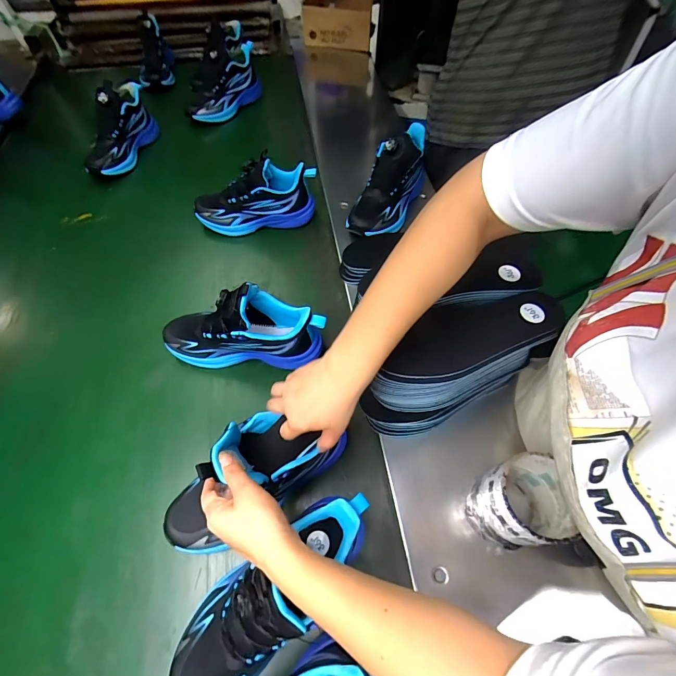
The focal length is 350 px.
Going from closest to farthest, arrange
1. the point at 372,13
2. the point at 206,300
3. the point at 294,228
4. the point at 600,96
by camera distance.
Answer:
the point at 600,96 → the point at 206,300 → the point at 294,228 → the point at 372,13

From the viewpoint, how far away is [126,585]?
42.6 centimetres

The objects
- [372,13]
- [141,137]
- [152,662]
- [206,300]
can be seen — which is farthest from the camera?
[372,13]

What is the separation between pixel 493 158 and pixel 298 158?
2.487 ft

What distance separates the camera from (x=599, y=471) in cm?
22.7

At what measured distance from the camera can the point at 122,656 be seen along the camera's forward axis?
1.289ft

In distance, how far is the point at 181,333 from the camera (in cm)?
54.0

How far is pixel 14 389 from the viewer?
21.05 inches

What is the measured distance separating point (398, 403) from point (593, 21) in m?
0.747

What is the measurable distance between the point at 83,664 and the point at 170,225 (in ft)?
2.264

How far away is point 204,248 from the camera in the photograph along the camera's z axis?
2.314 feet

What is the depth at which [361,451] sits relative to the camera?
19.64 inches

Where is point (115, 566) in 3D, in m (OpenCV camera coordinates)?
(-0.275, 0.282, 0.435)

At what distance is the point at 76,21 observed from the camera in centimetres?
107.1

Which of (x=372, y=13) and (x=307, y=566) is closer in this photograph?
(x=307, y=566)

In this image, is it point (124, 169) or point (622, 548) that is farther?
point (124, 169)

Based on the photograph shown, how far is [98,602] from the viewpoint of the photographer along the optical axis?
417 mm

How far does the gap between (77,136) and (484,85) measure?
119.6 centimetres

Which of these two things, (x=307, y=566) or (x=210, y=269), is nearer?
(x=307, y=566)

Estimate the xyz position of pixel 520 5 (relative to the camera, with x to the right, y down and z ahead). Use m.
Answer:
(0.320, -0.583, 0.618)

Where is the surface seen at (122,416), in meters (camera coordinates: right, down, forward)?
(-0.330, 0.121, 0.540)

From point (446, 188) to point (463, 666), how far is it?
335mm

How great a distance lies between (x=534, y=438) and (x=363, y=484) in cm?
22.8
